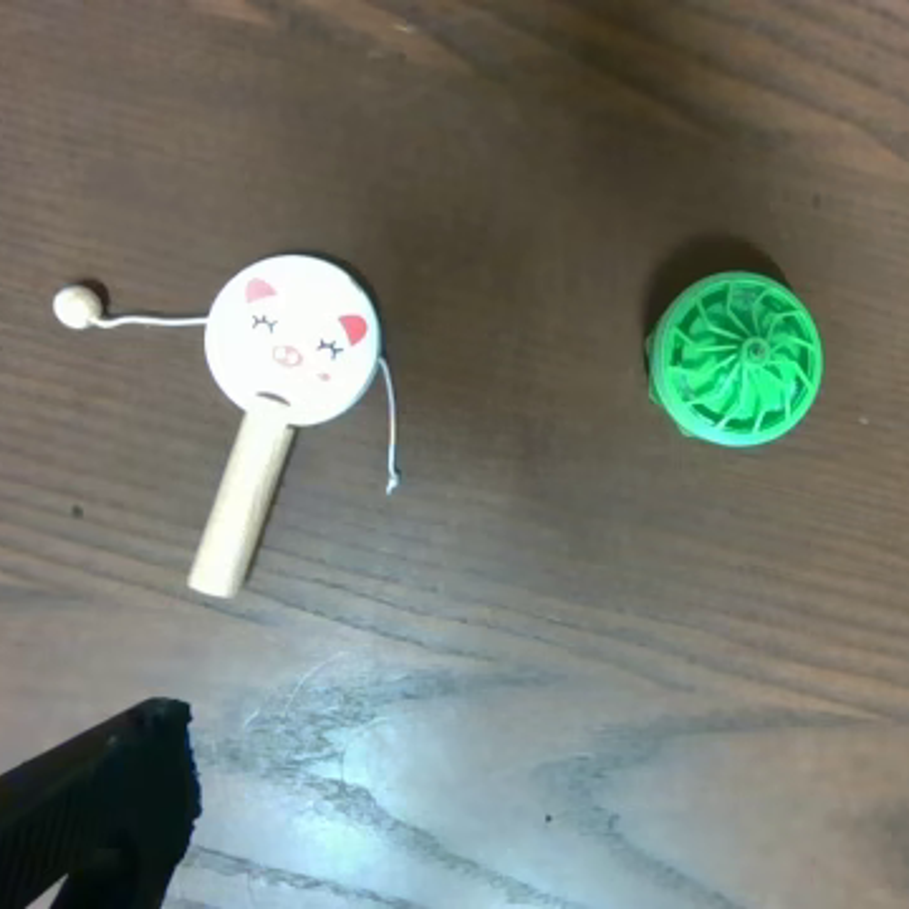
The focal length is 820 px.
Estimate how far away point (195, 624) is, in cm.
24.8
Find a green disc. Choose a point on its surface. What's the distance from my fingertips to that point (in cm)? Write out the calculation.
Where the fingertips would meet: pixel (566, 747), depth ≈ 9.5 cm
Green disc: pixel (733, 344), depth ≈ 23.9 cm
Forward = object depth - fingertip depth = 23.9 - 9.5 = 14.4 cm
Right of the fingertips ≈ 4.7 cm
Down from the fingertips ≈ -6.6 cm
Straight-line distance = √(forward² + right² + down²) = √(14.4² + 4.7² + (-6.6)²) = 16.5 cm
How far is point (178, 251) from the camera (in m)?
0.25
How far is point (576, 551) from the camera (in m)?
0.26
